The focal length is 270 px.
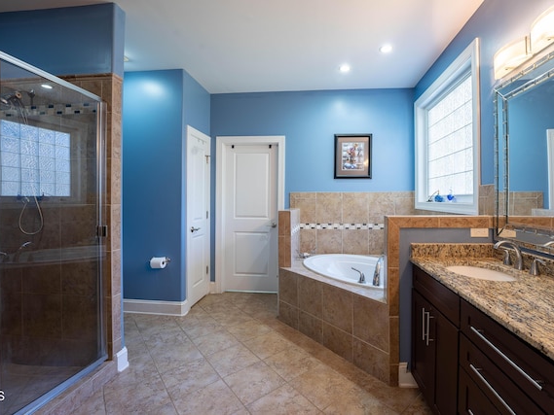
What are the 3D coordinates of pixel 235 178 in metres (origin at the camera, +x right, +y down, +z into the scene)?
(-0.53, -0.38, 3.45)

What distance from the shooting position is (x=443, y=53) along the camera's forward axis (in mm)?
2372

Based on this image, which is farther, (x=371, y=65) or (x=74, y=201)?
(x=371, y=65)

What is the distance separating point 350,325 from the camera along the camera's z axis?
1926 mm

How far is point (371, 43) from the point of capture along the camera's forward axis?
225 centimetres

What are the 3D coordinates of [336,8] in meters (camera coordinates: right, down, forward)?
(0.42, -1.39, 1.85)

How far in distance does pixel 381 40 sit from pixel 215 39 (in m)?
1.39

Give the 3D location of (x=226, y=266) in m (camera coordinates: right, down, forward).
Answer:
(-0.65, 0.77, 3.46)

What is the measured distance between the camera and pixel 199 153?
314 centimetres

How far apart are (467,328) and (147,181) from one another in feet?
9.24

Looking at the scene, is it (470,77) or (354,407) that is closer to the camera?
(354,407)

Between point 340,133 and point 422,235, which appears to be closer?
point 422,235

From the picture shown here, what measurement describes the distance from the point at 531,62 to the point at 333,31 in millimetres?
1318

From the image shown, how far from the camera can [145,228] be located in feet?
9.17

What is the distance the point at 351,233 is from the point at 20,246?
2.90 meters

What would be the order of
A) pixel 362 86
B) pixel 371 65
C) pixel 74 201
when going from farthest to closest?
pixel 362 86, pixel 371 65, pixel 74 201

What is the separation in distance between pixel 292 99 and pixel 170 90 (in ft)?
4.59

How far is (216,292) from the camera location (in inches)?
134

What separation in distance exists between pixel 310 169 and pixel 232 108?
1258 mm

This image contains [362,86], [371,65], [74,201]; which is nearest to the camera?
[74,201]

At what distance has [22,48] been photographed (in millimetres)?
2004

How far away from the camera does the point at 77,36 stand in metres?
1.92

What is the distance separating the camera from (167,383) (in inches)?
69.0
